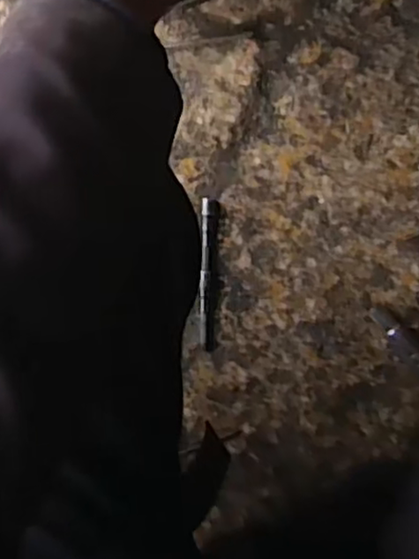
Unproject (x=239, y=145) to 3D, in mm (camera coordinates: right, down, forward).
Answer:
(31, -137, 680)

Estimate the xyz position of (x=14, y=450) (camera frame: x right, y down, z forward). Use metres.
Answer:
(-0.072, 0.063, 0.248)

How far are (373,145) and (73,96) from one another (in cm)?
43.4

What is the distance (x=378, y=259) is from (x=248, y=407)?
8.01 inches

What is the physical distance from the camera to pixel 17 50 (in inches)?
11.61

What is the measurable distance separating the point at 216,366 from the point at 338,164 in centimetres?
24.1

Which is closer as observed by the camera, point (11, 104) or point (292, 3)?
point (11, 104)

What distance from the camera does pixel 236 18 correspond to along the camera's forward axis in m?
0.668

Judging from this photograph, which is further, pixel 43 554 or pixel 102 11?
pixel 43 554

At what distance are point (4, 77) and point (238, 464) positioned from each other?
1.687ft

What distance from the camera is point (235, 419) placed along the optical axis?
0.701 m

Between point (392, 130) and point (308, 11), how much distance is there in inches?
5.66

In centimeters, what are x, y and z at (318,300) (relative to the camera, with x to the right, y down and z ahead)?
(11.2, 2.1, 68.3)

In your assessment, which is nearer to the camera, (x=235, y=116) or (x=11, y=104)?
(x=11, y=104)

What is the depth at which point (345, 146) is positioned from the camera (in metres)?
0.666

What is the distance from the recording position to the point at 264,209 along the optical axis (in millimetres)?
681

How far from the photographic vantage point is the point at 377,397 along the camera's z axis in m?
0.687

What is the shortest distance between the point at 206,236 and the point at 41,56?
1.314ft

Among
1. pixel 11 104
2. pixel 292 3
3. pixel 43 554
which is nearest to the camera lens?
pixel 11 104

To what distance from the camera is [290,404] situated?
0.692 metres

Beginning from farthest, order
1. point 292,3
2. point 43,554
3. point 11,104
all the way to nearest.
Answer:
1. point 292,3
2. point 43,554
3. point 11,104

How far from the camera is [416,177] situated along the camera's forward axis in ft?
2.179

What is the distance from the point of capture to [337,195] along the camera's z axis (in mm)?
670
